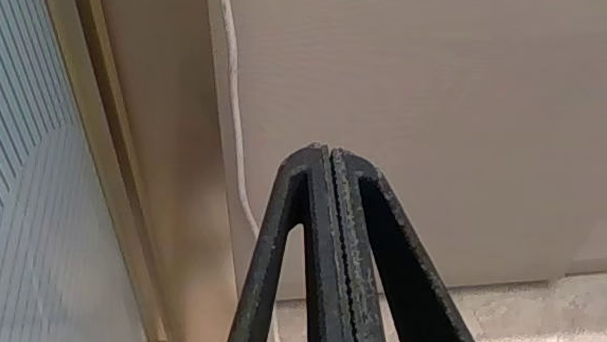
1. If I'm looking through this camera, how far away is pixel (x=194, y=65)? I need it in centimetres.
Approximately 50.7cm.
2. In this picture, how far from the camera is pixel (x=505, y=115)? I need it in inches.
Approximately 24.8in.
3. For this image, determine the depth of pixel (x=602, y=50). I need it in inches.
Approximately 23.1in.
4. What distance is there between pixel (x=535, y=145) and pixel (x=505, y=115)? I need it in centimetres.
Approximately 5.7cm.
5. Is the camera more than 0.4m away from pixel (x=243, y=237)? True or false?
True.
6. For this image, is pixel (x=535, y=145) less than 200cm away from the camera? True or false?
True.
